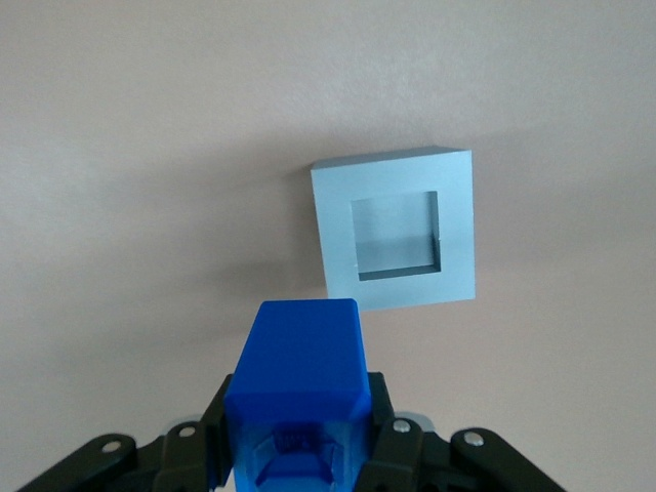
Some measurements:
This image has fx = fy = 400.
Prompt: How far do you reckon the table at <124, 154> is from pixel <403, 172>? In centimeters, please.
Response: Looks like 21 cm.

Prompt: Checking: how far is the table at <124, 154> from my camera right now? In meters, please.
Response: It's roughly 0.30 m from the lens.

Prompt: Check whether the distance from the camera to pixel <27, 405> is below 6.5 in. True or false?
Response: False.

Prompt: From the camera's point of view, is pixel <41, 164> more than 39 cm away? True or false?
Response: False.

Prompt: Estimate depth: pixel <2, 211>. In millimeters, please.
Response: I'd estimate 310 mm.

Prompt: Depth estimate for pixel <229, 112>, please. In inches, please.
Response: It's 11 in away.

